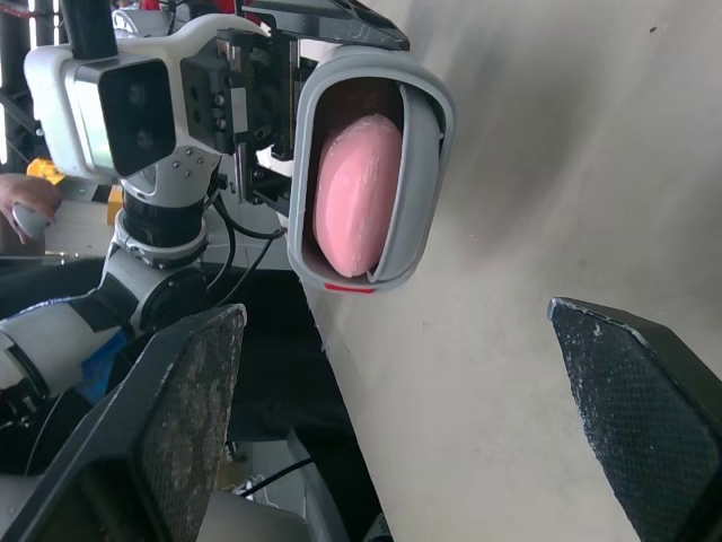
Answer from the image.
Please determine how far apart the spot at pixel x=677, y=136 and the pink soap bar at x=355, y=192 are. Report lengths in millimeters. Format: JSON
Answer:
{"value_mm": 89}
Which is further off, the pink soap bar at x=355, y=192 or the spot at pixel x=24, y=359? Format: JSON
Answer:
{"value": "spot at pixel x=24, y=359"}
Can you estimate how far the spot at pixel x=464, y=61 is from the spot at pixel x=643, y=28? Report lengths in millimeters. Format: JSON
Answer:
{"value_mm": 89}
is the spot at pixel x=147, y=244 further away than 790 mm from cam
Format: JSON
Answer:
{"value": false}
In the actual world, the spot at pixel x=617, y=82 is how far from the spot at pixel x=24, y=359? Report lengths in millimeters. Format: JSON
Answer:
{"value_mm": 411}
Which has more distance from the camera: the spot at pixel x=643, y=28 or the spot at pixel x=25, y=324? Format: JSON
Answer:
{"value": "spot at pixel x=25, y=324"}
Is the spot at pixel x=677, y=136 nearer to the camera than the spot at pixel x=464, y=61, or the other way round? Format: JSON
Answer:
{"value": "spot at pixel x=677, y=136"}
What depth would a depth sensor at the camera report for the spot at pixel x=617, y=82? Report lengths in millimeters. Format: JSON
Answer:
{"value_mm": 137}
